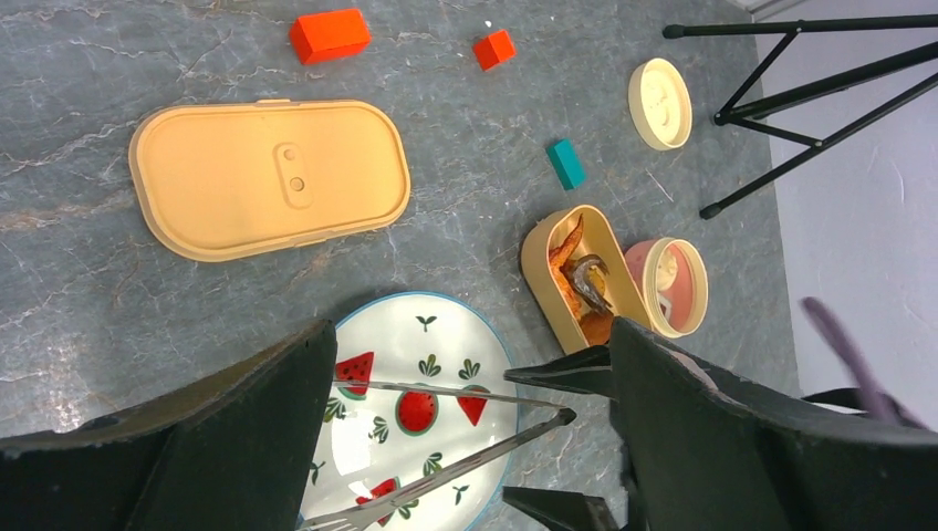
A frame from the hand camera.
<question>Looking at the picture, what's the actual width of the lid at pixel x=271, y=174, in millimetres? Answer in a sentence.</question>
<answer>I'd say 103 mm.</answer>
<question>How far away from the viewer does the lid at pixel x=271, y=174 sit, in millimetres? Tell me briefly.</question>
<answer>Around 330 mm.</answer>
<question>How far into the scene is the plate at pixel x=415, y=340, counting from the camera, in millimetres? Answer in a sentence.</question>
<answer>That's 388 mm.</answer>
<question>Longest side of the lid at pixel x=271, y=174 — how long, in millimetres? Tell me briefly.</question>
<answer>Looks like 184 mm.</answer>
